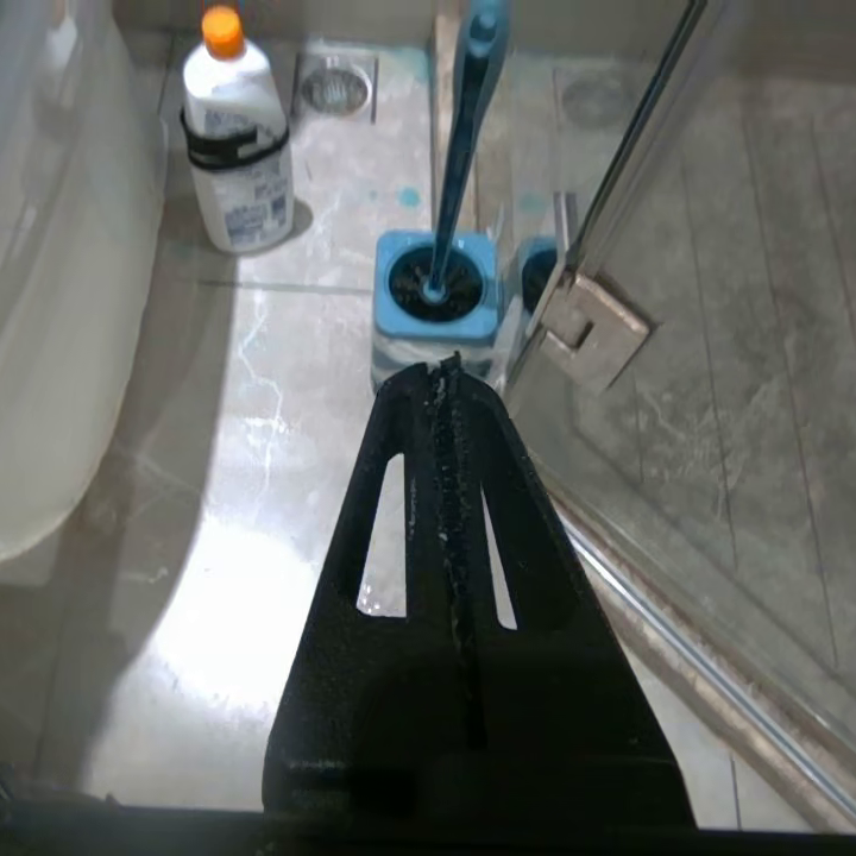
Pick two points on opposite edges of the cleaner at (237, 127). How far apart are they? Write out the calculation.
Actual span ≈ 8.2 cm
Edges: (187, 137), (287, 119)
Span in pixels = √((287 - 187)² + (137 - 119)²) = 102 px
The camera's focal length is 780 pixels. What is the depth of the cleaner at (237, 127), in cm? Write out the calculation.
Distance = focal length × actual span / span in pixels = 780 × 8.2 / 102 = 62.7 cm
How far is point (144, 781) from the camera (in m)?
0.544
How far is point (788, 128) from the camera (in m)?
0.316
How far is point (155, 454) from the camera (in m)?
0.646
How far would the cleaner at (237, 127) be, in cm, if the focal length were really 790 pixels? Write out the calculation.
Distance = focal length × actual span / span in pixels = 790 × 8.2 / 102 = 63.5 cm
